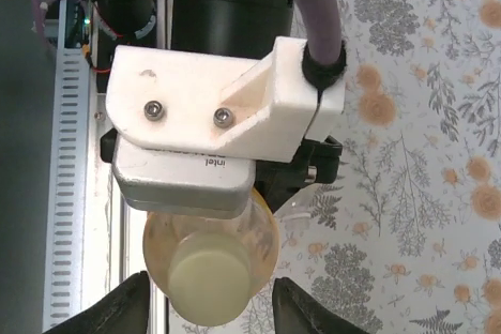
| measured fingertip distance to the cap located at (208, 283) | 0.003 meters |
